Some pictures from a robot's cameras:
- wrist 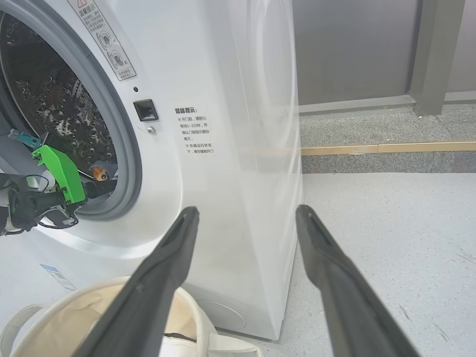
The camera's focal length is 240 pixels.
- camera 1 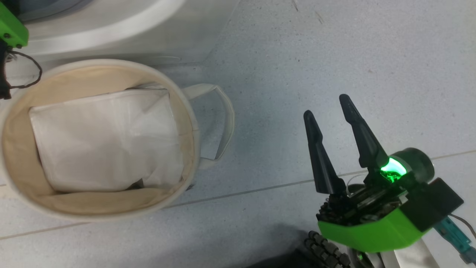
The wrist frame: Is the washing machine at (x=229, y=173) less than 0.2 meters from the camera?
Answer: No
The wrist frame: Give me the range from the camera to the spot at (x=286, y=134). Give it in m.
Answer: Approx. 0.474 meters
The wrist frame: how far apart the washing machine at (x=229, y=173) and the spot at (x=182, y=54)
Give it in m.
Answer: Approx. 0.117 meters
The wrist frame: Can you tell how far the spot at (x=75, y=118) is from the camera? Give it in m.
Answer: Approx. 0.430 meters
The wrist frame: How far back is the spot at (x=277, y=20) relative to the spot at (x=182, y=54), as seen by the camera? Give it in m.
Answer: Approx. 0.180 meters
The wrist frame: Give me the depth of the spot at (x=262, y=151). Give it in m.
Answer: Approx. 0.322 meters
